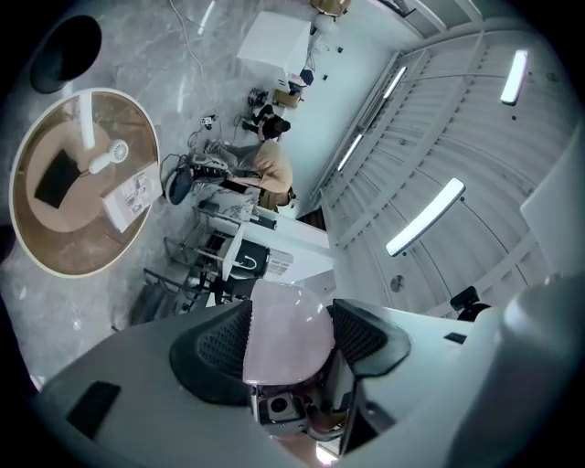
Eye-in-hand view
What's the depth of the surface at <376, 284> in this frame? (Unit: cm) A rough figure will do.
193 cm
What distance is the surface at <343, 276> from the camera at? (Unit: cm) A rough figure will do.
245 cm
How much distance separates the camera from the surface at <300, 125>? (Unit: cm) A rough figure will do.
395 cm
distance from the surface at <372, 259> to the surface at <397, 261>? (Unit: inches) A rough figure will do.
20 in
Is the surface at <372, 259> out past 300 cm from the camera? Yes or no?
no
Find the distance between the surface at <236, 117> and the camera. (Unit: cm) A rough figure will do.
176 cm
